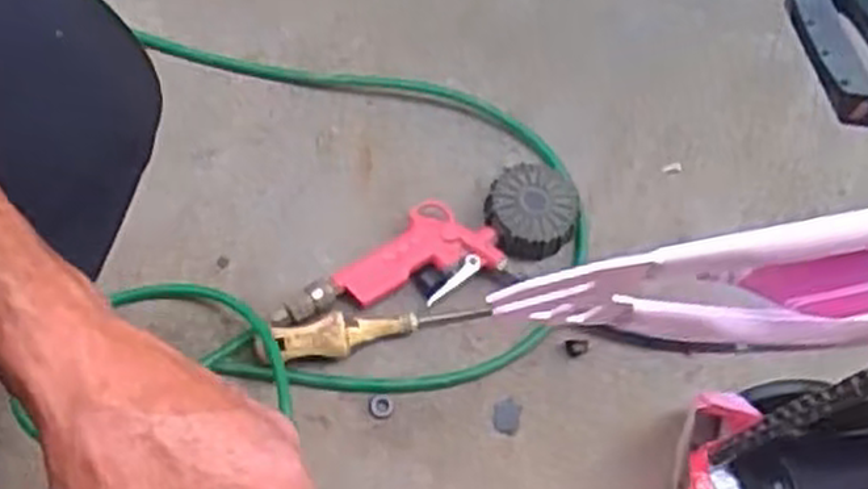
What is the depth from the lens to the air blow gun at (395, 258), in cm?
74.8
